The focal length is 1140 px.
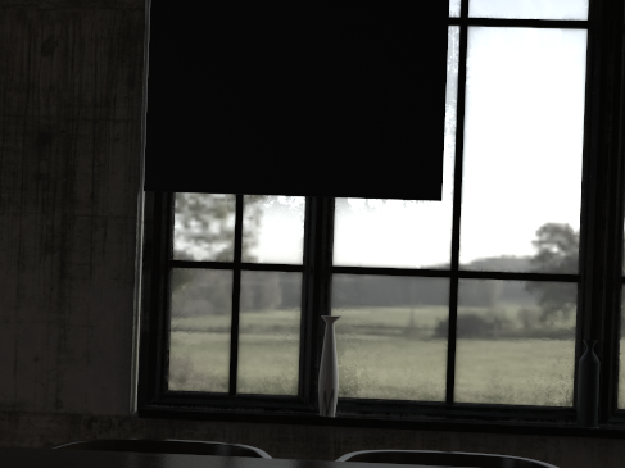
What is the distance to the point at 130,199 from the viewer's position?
182 inches

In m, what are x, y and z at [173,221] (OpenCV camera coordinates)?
(-0.58, -0.05, 4.73)

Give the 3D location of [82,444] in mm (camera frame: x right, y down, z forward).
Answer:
(-749, 686, 3657)

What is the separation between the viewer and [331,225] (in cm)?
471

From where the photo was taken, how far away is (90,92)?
4659mm

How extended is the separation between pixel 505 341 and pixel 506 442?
1.36 ft

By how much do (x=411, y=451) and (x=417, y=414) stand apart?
0.91 meters

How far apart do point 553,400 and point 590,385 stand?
20cm

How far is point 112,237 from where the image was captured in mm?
4627

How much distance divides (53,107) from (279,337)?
1325 millimetres

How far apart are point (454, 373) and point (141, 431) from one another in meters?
1.30

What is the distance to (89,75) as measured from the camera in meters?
4.66

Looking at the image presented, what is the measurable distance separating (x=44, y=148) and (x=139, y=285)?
0.68m

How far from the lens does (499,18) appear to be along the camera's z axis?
15.5 feet

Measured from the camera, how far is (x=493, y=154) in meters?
4.71

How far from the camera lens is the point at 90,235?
463 centimetres

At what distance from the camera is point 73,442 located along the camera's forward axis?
11.9ft

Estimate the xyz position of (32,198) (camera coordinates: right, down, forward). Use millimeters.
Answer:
(-1146, -147, 4639)
